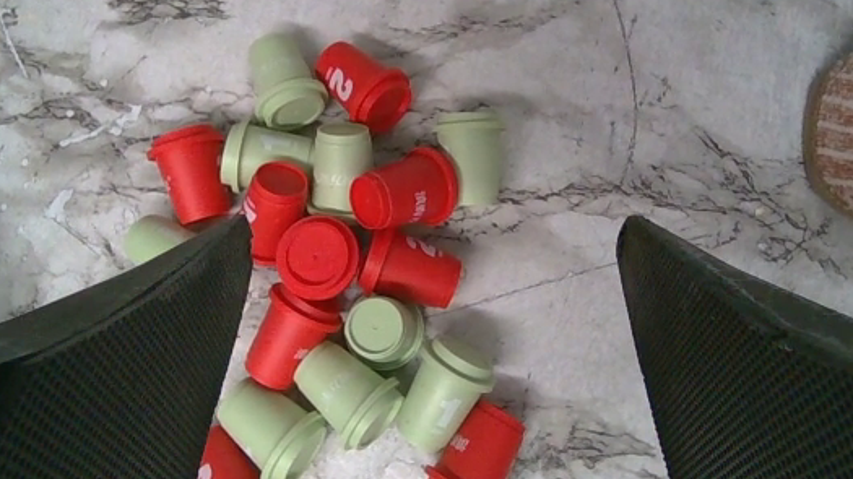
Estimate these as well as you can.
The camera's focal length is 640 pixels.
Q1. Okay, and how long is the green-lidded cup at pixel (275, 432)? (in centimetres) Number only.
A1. 4.8

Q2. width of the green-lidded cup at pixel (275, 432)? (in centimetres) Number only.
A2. 2.9

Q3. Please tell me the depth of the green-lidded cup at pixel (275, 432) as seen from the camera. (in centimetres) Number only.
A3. 27.1

